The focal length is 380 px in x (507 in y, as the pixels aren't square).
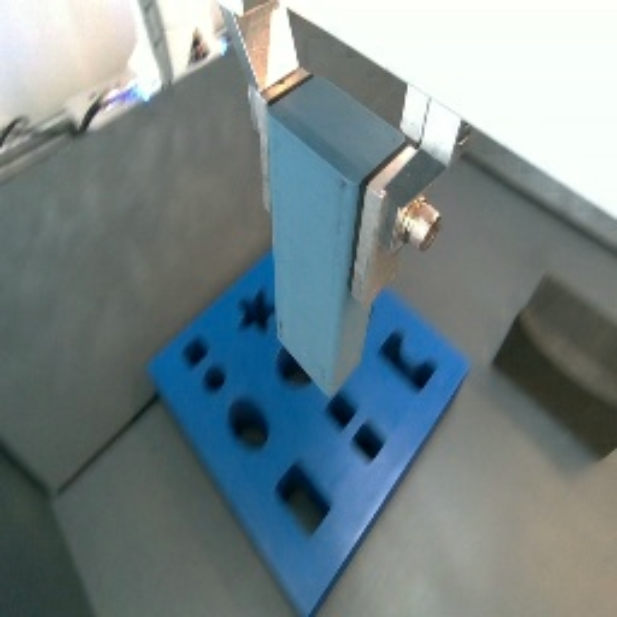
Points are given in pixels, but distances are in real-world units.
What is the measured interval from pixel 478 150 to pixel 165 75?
18.40 inches

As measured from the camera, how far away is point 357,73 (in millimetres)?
549

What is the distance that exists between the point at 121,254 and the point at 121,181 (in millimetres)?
56

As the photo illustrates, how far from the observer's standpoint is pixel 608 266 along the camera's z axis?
487 mm

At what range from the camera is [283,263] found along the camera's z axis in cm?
16.6

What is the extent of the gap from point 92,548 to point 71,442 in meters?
0.079

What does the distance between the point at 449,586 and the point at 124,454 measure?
1.056 ft

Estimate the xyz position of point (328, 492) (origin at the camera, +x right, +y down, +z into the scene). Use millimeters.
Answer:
(23, 113, 313)

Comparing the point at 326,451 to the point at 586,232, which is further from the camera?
the point at 586,232

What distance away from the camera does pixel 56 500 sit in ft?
1.191

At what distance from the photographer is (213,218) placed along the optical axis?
438mm

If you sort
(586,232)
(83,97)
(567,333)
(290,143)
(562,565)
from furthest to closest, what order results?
1. (83,97)
2. (586,232)
3. (567,333)
4. (562,565)
5. (290,143)

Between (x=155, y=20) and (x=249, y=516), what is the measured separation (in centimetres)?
41.8

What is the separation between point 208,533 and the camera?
1.134ft

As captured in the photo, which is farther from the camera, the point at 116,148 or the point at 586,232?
the point at 586,232

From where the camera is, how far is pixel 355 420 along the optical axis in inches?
13.45

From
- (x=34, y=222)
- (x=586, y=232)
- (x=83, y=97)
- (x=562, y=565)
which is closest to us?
(x=562, y=565)

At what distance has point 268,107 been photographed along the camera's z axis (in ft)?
0.412

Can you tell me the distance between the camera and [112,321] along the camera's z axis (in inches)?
15.13

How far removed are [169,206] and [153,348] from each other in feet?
0.385

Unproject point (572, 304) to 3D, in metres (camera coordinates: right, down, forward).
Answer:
(0.307, -0.005, 0.423)

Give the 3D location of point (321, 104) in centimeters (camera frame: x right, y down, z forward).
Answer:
(0.7, -5.2, 12.7)
